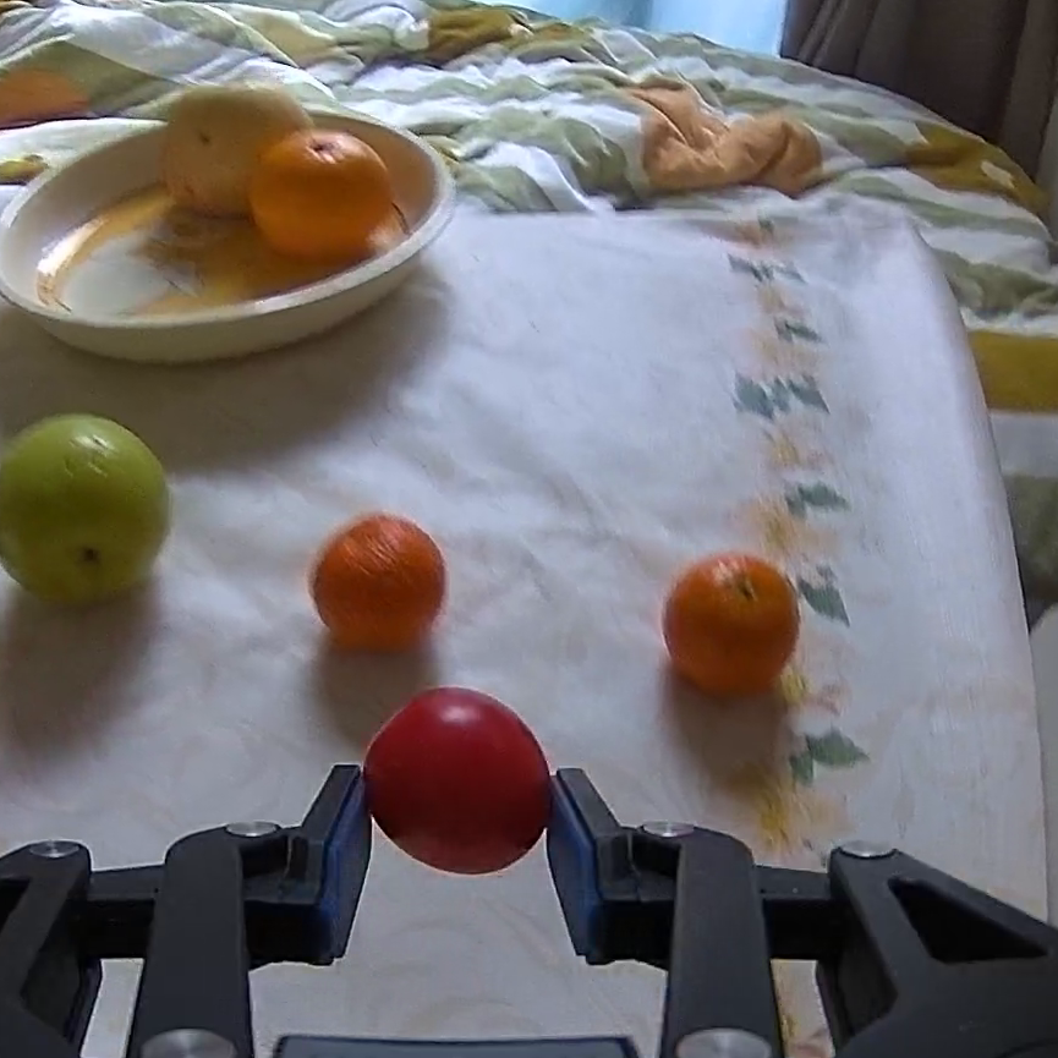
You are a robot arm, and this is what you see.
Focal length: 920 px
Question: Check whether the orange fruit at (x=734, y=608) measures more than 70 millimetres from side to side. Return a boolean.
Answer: false

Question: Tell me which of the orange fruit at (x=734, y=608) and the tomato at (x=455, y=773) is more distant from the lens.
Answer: the orange fruit

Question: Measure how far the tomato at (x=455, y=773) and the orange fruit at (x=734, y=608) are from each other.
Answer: 116 millimetres

